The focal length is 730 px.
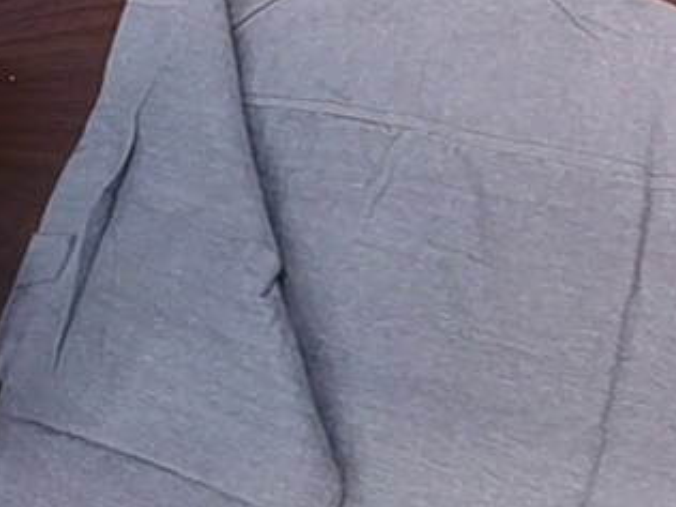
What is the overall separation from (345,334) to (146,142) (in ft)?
0.47

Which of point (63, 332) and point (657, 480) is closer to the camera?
point (657, 480)

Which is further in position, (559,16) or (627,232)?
(559,16)

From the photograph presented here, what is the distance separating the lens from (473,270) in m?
0.28

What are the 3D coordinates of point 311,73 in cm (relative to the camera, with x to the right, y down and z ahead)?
(-1.2, -8.4, 33.3)

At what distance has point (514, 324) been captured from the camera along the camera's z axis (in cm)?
26.2

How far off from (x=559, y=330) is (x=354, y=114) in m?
0.13

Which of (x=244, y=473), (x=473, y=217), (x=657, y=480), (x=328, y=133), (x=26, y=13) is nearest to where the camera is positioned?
(x=657, y=480)

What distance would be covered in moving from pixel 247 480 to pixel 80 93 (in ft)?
0.79

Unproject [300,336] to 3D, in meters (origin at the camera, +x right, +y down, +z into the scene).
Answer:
(-0.014, 0.032, 0.279)

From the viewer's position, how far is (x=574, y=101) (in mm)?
297

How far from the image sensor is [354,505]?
24.4 centimetres

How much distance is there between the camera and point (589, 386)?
9.61 inches

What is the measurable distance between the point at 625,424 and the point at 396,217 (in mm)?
121

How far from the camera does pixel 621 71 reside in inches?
11.72

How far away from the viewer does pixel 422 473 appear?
24.4 cm

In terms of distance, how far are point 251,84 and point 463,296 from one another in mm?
147

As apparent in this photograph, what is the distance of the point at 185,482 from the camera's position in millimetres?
262

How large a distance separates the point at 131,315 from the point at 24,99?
17.9 cm

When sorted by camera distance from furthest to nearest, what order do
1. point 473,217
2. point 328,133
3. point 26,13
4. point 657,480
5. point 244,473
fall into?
point 26,13 > point 328,133 > point 473,217 > point 244,473 > point 657,480

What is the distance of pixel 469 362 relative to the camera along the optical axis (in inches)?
10.21

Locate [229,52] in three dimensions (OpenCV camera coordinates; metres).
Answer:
(-0.052, -0.099, 0.344)

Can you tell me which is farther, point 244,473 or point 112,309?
point 112,309
